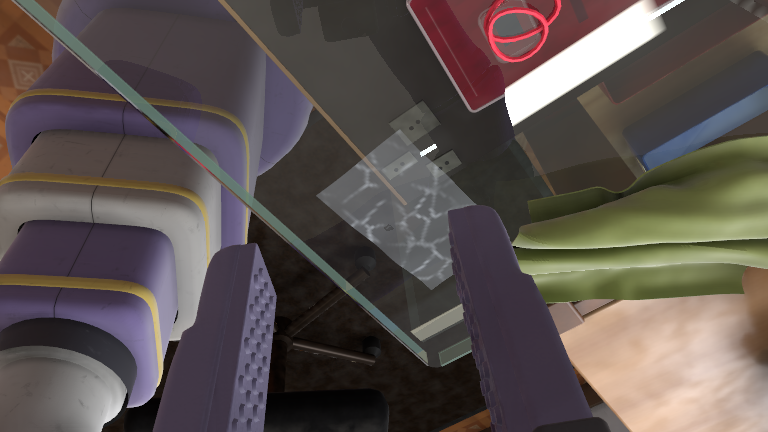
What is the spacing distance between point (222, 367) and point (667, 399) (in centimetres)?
29.7

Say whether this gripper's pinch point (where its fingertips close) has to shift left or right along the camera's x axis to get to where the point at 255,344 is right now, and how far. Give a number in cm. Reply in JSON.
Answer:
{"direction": "left", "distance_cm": 1.9}

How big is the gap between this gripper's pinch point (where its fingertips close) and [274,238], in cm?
129.9

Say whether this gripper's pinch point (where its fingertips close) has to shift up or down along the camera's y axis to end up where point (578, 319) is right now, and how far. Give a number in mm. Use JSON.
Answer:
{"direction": "down", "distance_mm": 39}

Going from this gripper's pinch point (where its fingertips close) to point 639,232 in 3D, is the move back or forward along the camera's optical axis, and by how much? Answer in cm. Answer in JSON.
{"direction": "forward", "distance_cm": 8.6}

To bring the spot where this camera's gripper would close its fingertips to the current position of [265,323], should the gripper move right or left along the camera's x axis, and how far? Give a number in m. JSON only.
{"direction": "left", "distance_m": 0.018}

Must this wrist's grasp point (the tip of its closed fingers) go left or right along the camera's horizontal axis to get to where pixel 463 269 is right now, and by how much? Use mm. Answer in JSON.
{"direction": "right", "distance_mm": 20}

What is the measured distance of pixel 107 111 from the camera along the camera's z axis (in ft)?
2.073

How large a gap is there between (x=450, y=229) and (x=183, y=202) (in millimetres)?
501

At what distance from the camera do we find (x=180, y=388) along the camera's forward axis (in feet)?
0.314

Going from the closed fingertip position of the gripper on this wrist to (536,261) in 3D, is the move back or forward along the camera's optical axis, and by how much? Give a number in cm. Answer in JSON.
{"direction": "forward", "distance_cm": 9.8}

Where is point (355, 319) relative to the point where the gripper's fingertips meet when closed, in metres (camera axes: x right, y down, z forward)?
(-0.072, 0.272, 1.466)

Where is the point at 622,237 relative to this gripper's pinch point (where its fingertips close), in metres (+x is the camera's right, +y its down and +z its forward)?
(0.094, 0.000, 0.087)

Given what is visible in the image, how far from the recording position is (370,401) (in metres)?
1.051

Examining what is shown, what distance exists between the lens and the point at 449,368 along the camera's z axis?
175.7 centimetres

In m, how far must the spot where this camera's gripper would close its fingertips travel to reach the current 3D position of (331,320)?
1.492

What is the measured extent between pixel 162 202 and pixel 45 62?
73.8 cm

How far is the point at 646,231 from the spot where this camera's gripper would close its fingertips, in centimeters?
13.4

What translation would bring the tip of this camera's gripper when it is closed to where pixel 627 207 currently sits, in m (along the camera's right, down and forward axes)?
(0.095, -0.012, 0.086)

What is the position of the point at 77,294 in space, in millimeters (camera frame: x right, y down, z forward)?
(-258, 66, 495)
